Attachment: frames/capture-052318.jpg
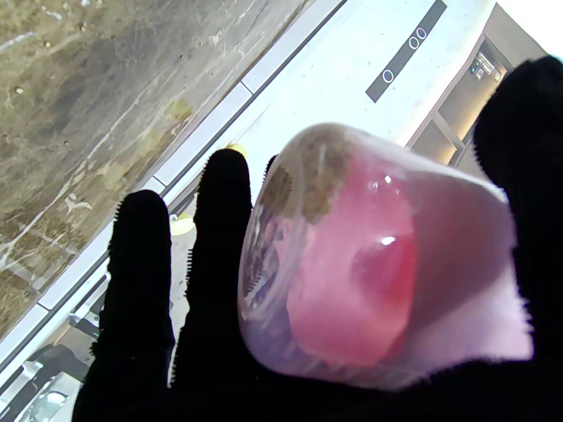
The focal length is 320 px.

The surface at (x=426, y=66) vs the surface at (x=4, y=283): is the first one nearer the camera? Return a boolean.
False
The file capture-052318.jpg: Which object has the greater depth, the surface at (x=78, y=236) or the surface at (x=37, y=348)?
The surface at (x=37, y=348).
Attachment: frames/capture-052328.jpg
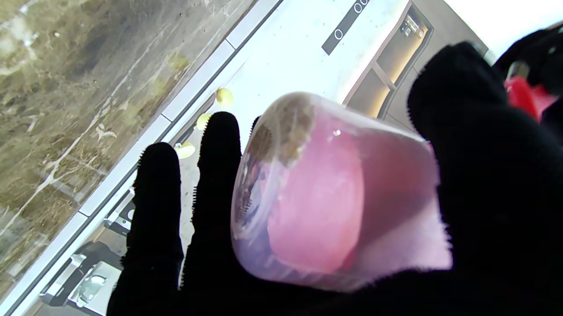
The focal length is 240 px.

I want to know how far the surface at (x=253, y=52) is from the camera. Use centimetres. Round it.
60 centimeters.
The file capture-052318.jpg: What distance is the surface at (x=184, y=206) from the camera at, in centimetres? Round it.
54 centimeters.
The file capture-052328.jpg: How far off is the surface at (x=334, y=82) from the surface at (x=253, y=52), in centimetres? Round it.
25 centimeters.
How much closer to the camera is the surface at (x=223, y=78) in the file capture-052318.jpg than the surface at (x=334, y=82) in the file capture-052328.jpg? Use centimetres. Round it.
26 centimeters.
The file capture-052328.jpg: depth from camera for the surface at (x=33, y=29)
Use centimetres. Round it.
12 centimeters.
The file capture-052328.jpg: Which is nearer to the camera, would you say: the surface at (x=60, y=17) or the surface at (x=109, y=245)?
The surface at (x=60, y=17).
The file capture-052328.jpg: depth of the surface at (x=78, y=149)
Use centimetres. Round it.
25 centimeters.
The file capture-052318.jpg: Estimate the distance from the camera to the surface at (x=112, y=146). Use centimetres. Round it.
28 centimeters.
